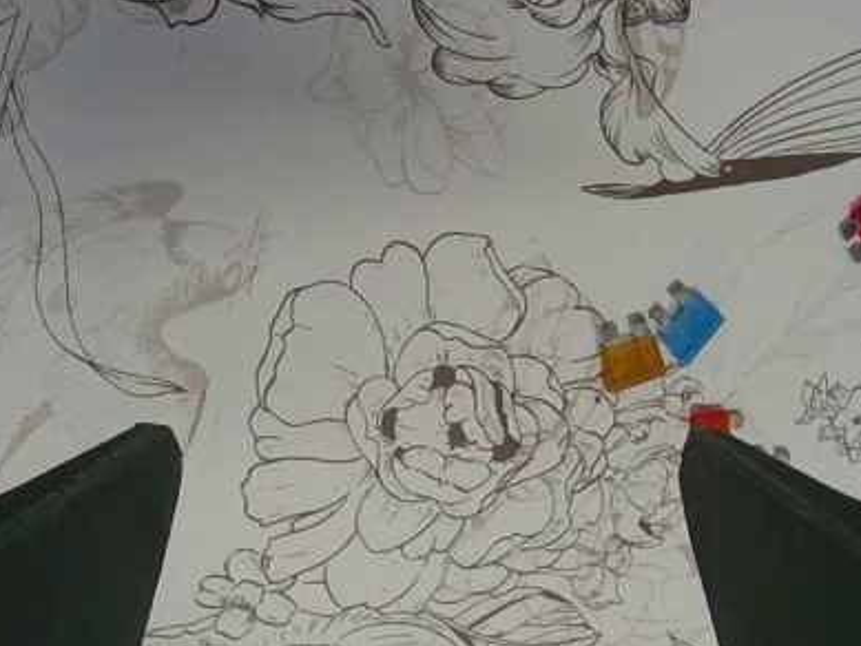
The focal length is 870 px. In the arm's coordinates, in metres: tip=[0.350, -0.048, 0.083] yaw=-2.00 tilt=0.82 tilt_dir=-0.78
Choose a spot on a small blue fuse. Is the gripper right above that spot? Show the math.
Small blue fuse: at (693, 319)
Where the gripper would land: (309, 374)
Error right in the picture ≈ 0.115 m
Error up in the picture ≈ 0.010 m
Picture right, in the arm's axes = (cos(yaw), sin(yaw)) = (cos(-2.00), sin(-2.00)) = (-0.416, -0.909)
Picture up, in the arm's axes = (-sin(yaw), cos(yaw)) = (0.909, -0.416)
Move = error right × picture right + error up × picture up = 0.115 × (-0.416, -0.909) + 0.010 × (0.909, -0.416) = (-0.039, -0.109) m
Goal = tip + move = (0.350, -0.048) + (-0.039, -0.109) = (0.311, -0.157) m
Length of the move = √((-0.039)² + (-0.109)²) = 0.116 m
Lined up (within 0.02 m)? 0.116 ≥ 0.02, so no
